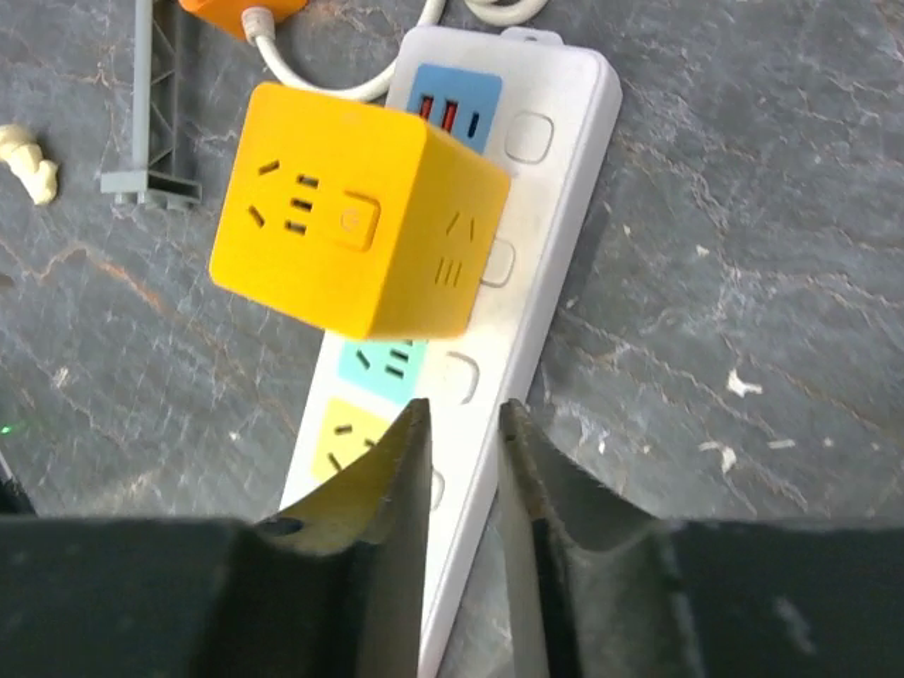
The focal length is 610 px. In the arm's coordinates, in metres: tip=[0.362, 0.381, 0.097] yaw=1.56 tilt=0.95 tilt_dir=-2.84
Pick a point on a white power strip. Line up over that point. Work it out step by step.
White power strip: pixel (517, 91)
Where the gripper would land: (557, 386)
Error right in the picture ≈ -0.004 m
Error up in the picture ≈ 0.098 m
Picture right, in the arm's axes = (cos(yaw), sin(yaw)) = (cos(1.56), sin(1.56)) = (0.011, 1.000)
Picture up, in the arm's axes = (-sin(yaw), cos(yaw)) = (-1.000, 0.011)
Move = error right · picture right + error up · picture up = -0.004 · (0.011, 1.000) + 0.098 · (-1.000, 0.011) = (-0.098, -0.003) m
Target = tip + move = (0.362, 0.381) + (-0.098, -0.003) = (0.264, 0.378) m
Length of the move = √((-0.098)² + (-0.003)²) = 0.098 m
Lined up before the move (within 0.02 m)? 0.098 ≥ 0.02, so no
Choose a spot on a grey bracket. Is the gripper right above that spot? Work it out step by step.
Grey bracket: pixel (147, 184)
Where the gripper would land: (557, 386)
Error right in the picture ≈ -0.187 m
Error up in the picture ≈ 0.089 m
Picture right, in the arm's axes = (cos(yaw), sin(yaw)) = (cos(1.56), sin(1.56)) = (0.011, 1.000)
Picture up, in the arm's axes = (-sin(yaw), cos(yaw)) = (-1.000, 0.011)
Move = error right · picture right + error up · picture up = -0.187 · (0.011, 1.000) + 0.089 · (-1.000, 0.011) = (-0.091, -0.186) m
Target = tip + move = (0.362, 0.381) + (-0.091, -0.186) = (0.271, 0.195) m
Length of the move = √((-0.091)² + (-0.186)²) = 0.207 m
Lined up (within 0.02 m)? 0.207 ≥ 0.02, so no
